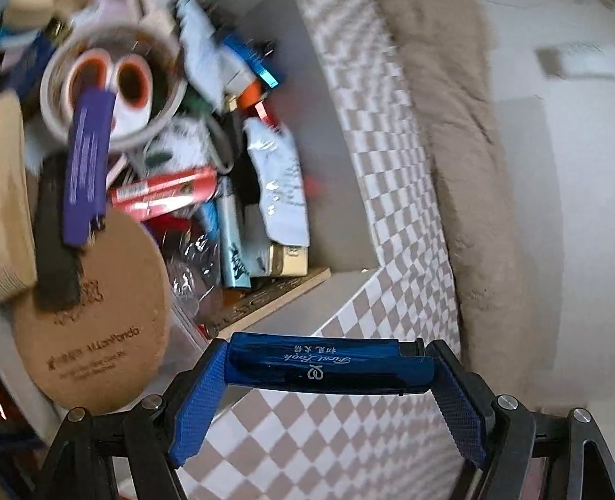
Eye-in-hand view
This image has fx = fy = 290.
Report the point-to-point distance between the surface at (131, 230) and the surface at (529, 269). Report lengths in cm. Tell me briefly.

About 121.7 centimetres, straight-line.

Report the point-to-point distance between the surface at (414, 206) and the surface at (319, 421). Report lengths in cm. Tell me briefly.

About 47.5 centimetres, straight-line.

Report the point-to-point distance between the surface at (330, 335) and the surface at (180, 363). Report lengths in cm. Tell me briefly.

About 23.3 centimetres, straight-line.

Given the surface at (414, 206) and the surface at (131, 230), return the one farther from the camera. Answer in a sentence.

The surface at (414, 206) is deeper.

